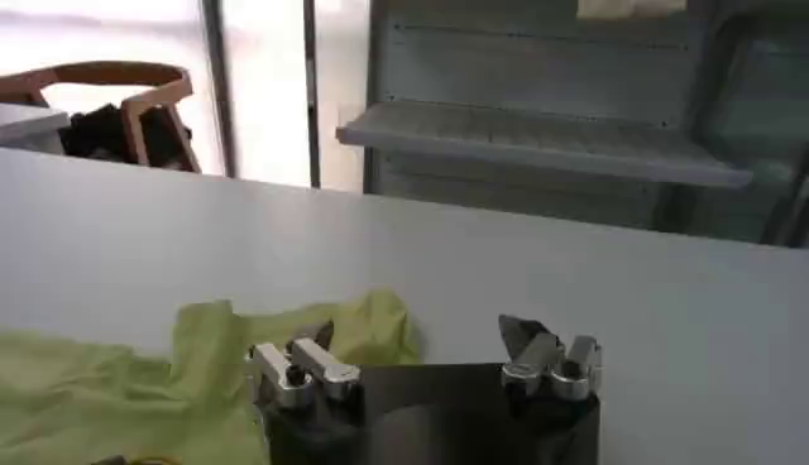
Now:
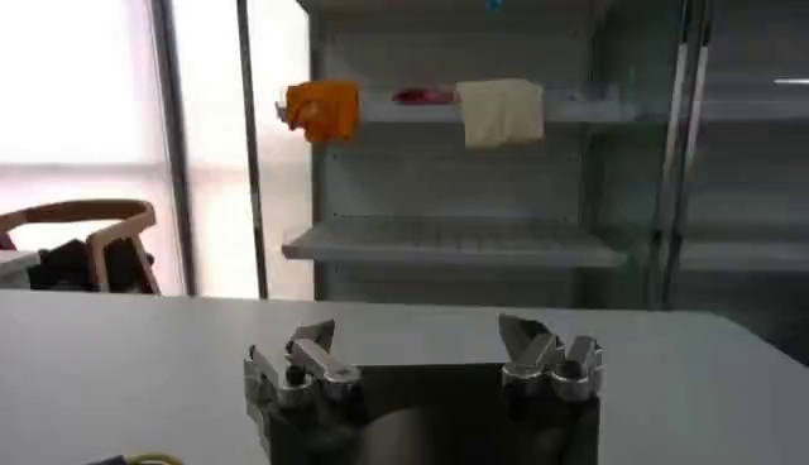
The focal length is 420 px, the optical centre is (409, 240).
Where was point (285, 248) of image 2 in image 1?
[339, 131]
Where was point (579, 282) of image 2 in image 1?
[663, 200]
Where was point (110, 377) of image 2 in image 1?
[155, 282]
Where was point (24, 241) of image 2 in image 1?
[57, 101]
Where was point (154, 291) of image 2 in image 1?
[194, 167]
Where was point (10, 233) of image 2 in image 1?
[43, 91]
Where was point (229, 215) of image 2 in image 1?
[271, 90]
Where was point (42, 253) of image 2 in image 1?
[75, 116]
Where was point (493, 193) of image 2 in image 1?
[581, 86]
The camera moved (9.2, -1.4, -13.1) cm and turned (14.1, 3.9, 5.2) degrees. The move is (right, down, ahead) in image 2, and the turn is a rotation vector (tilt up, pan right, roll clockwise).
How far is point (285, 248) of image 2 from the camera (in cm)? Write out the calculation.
Same point in image 1: (339, 131)
Lens distortion: small
With the camera's turn undone = (339, 131) rotated by (-14.1, -3.9, -5.2) degrees = (307, 244)
Shift in x = 307 − 285 = 22 px
Pixels from centre = 307 − 409 = -102 px
Depth = (focal length × move right − pixels from centre × move ahead) / shift = (420 × 9.2 − (-102) × (-13.1)) / 22 = (3864 − 1336.2) / 22 = 2527.8 / 22 = 114.9 cm
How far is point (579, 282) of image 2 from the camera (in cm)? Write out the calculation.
Same point in image 1: (663, 200)
Lens distortion: small
With the camera's turn undone = (663, 200) rotated by (-14.1, -3.9, -5.2) degrees = (626, 282)
Shift in x = 626 − 579 = 47 px
Pixels from centre = 626 − 409 = 217 px
Depth = (focal length × move right − pixels from centre × move ahead) / shift = (420 × 9.2 − 217 × (-13.1)) / 47 = (3864 − (-2842.7)) / 47 = 6706.7 / 47 = 142.7 cm
